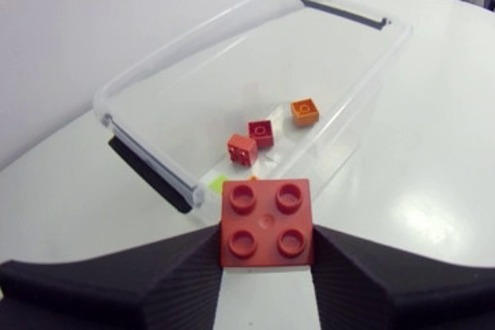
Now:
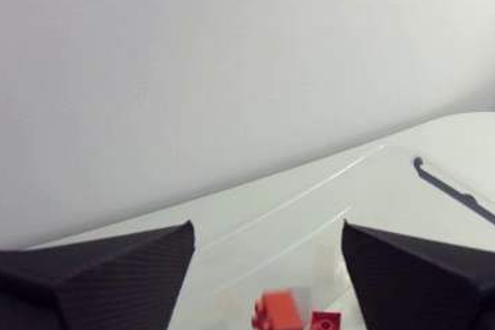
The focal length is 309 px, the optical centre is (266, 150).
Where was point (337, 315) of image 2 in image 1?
[268, 123]
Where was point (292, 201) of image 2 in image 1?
[214, 17]
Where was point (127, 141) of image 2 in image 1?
[82, 37]
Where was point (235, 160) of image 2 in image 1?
[169, 41]
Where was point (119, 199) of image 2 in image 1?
[79, 93]
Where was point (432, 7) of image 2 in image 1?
out of view
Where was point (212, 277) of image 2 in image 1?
[168, 72]
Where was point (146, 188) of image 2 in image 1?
[100, 78]
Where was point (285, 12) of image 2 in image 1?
out of view
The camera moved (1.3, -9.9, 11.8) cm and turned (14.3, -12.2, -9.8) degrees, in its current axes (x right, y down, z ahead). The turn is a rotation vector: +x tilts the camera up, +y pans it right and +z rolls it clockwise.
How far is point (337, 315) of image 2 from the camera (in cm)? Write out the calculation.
Match in image 1: (268, 123)
Lens distortion: too large to triangulate
Estimated depth: about 28.6 cm
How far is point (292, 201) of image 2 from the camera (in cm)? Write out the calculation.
Match in image 1: (214, 17)
Lens distortion: too large to triangulate
Estimated depth: about 21.7 cm
